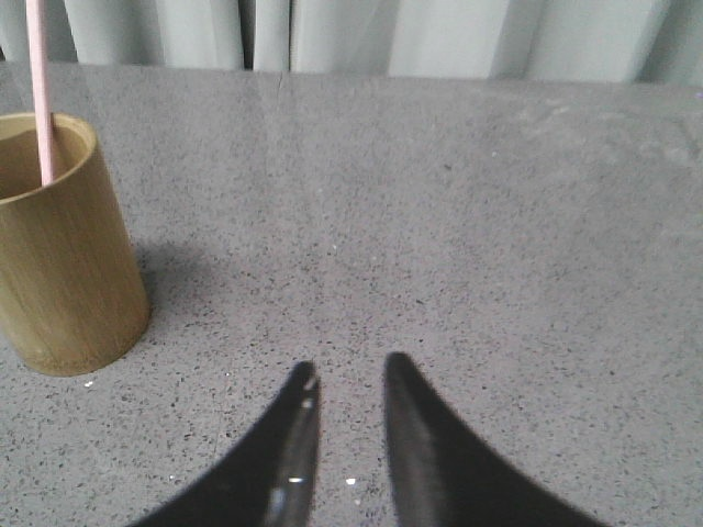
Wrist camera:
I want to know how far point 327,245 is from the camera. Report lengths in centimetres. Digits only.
41.2
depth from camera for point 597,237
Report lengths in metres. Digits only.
0.432
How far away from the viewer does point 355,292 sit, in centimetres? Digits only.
37.7
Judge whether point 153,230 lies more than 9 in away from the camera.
Yes.
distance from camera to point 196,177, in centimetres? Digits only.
46.8
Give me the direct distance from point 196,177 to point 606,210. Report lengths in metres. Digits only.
0.351
